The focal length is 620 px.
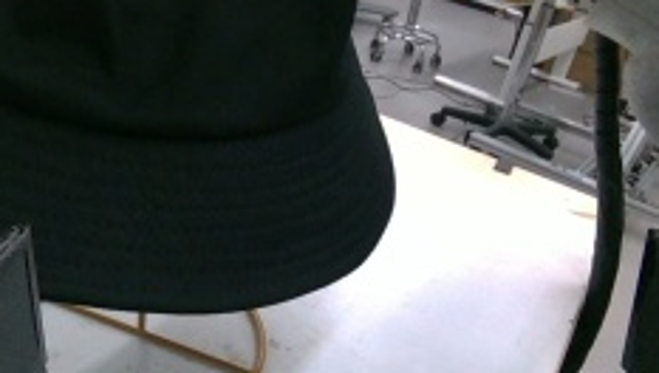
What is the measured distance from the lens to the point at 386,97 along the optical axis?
2.934 m

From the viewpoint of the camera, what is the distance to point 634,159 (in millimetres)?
2264

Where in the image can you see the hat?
[100,91]

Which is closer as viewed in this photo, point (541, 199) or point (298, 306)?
point (298, 306)

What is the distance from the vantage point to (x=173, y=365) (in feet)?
1.215

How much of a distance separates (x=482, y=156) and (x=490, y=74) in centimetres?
267.4

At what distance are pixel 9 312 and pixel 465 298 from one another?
460mm

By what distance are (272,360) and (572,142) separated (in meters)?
2.654

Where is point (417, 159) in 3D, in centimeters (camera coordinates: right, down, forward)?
(10.0, -3.1, 73.5)

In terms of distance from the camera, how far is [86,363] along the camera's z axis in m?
0.356

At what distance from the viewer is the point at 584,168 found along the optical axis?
2531 mm

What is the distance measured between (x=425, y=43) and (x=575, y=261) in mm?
3113

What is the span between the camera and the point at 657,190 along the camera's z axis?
258.4 cm

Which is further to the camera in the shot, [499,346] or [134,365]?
[499,346]

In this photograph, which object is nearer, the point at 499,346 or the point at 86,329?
the point at 86,329

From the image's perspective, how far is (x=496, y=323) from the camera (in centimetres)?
48.1

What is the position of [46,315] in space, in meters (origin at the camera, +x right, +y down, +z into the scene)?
(-0.186, 0.084, 0.383)

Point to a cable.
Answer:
(609,202)

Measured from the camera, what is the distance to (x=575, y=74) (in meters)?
3.476
